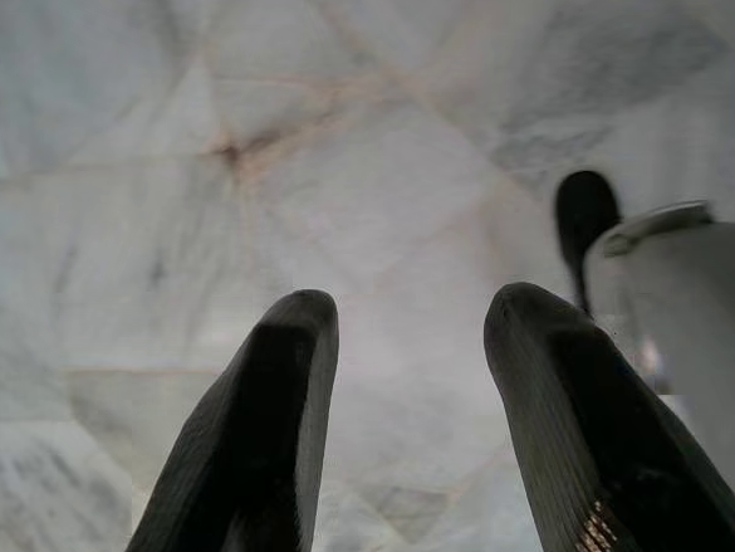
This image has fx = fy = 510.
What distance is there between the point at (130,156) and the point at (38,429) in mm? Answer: 534 millimetres
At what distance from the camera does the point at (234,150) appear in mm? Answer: 725 millimetres
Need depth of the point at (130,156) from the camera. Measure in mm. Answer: 807 millimetres
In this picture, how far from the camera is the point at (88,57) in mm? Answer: 827 millimetres
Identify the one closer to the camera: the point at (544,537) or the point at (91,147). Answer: the point at (544,537)
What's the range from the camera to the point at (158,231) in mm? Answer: 799 millimetres
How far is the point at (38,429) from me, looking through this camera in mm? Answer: 938 millimetres
